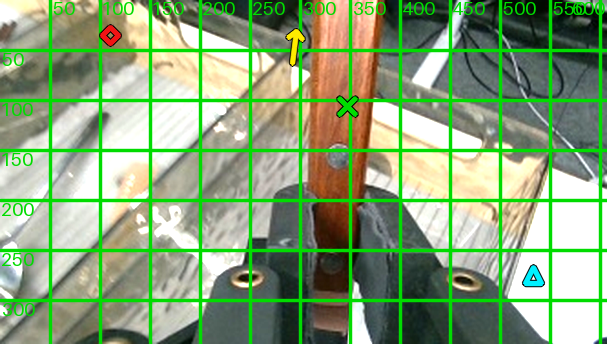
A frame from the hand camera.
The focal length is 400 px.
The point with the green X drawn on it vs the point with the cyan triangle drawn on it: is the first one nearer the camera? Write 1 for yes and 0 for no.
1
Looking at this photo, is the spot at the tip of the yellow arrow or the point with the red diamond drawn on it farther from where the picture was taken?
The spot at the tip of the yellow arrow
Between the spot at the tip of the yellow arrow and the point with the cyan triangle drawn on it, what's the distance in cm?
144.2 cm
